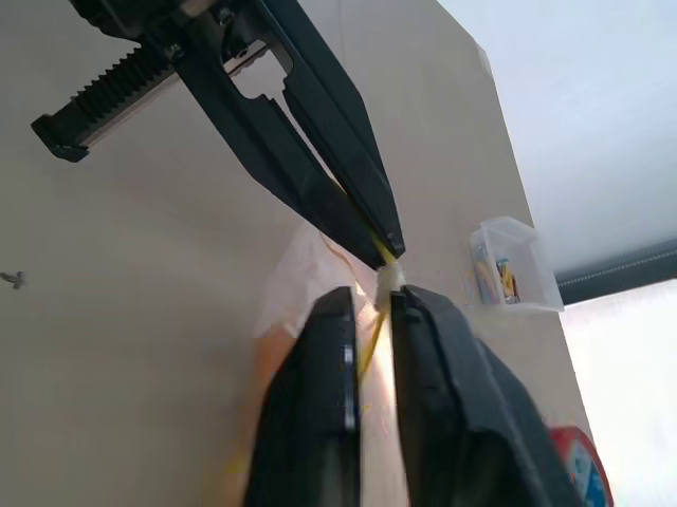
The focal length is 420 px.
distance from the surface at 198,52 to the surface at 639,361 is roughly 95.0 cm
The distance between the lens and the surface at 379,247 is 11.2 cm.
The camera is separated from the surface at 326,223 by 11.1 cm.
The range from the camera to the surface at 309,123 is 10.7 cm.
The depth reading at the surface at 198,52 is 10.8 cm.
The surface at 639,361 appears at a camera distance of 78.0 cm.
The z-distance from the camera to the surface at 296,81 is 10.5 cm.
